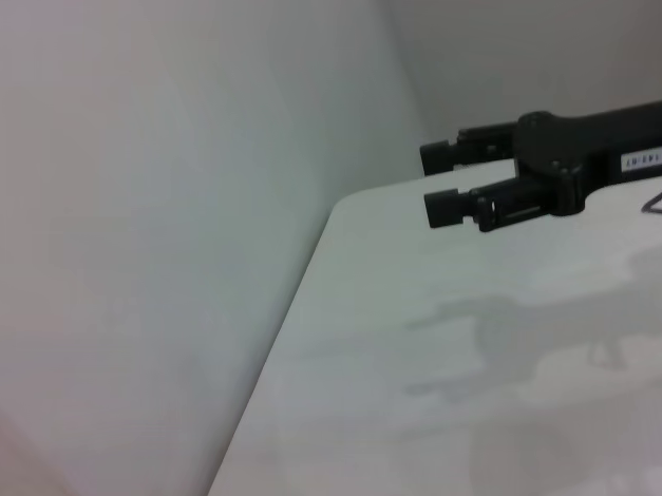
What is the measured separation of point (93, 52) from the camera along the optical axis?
354 millimetres

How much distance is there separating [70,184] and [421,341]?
233 millimetres

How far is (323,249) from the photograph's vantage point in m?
0.56

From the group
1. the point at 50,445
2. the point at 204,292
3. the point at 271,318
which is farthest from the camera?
the point at 271,318

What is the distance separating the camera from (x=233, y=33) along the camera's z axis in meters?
0.49

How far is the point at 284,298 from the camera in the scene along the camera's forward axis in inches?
20.27

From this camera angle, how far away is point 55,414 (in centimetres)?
30.6

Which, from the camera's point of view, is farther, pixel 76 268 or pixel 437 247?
pixel 437 247

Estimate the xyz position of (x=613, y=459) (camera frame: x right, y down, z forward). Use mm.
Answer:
(135, 102, 312)

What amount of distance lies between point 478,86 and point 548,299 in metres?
0.47

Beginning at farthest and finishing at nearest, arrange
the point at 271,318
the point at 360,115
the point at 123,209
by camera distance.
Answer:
1. the point at 360,115
2. the point at 271,318
3. the point at 123,209

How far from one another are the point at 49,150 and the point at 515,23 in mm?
611

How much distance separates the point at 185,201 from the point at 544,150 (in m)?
0.22

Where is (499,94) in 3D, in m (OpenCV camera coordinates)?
(0.214, -0.195, 0.821)

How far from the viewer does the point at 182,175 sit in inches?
16.20

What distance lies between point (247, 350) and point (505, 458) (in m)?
0.20

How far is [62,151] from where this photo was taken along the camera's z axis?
32.7cm

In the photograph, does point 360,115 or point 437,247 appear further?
point 360,115

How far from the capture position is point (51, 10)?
13.03 inches

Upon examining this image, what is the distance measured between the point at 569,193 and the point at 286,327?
0.26 metres

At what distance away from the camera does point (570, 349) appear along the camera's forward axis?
374 mm

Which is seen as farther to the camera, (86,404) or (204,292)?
(204,292)

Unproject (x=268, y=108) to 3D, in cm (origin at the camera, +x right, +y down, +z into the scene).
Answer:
(-5.1, -11.4, 52.4)
